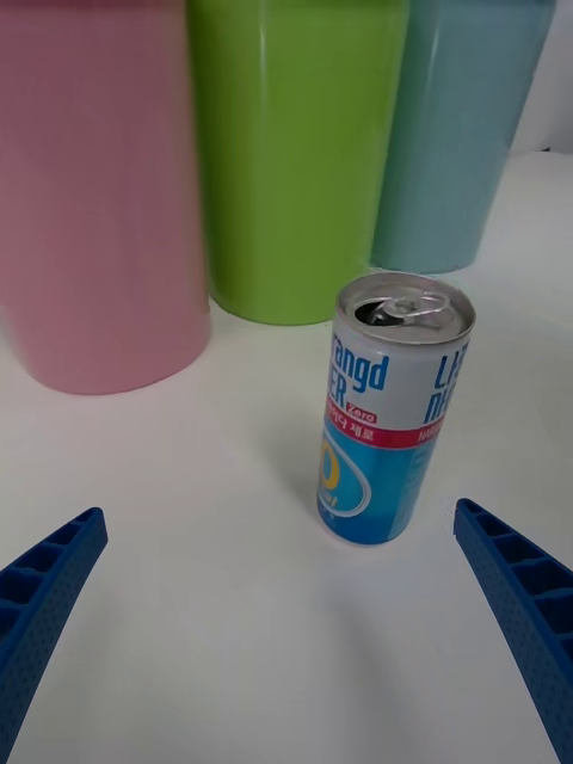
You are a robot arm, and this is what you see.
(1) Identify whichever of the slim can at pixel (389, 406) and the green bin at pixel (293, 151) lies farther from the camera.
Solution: The green bin
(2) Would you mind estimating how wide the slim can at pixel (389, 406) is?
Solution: 2.0 inches
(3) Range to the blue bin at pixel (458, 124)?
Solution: 15.1 inches
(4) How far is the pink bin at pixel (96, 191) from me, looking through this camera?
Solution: 9.7 inches
